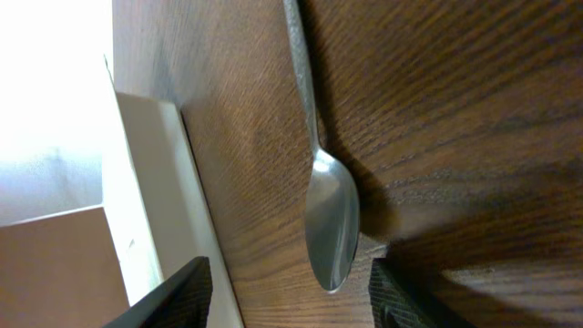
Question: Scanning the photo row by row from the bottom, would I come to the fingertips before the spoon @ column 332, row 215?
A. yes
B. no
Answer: A. yes

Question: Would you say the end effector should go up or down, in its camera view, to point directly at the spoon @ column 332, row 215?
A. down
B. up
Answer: B. up

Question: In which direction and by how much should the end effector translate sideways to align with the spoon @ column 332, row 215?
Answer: right by 0.015 m

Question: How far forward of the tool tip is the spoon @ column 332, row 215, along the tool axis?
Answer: 0.010 m

